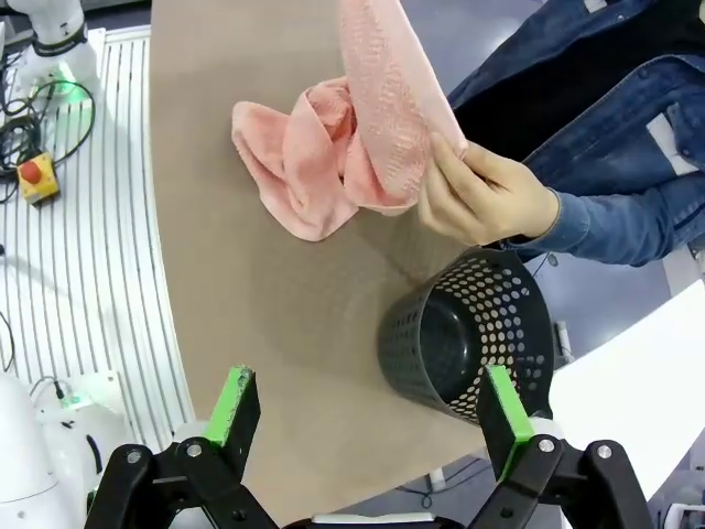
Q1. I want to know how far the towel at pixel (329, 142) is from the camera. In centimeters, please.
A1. 64.5 cm.

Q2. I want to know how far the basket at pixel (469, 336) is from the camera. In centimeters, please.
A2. 71.1 cm.

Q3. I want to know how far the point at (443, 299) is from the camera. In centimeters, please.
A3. 70.0 cm.

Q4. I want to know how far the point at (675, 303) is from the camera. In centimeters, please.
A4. 109.3 cm.

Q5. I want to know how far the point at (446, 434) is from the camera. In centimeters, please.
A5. 67.6 cm.

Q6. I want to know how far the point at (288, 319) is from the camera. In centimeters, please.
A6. 62.4 cm.

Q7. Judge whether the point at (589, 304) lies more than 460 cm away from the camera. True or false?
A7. False.

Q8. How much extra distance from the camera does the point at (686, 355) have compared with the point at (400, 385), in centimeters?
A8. 47.4 cm.

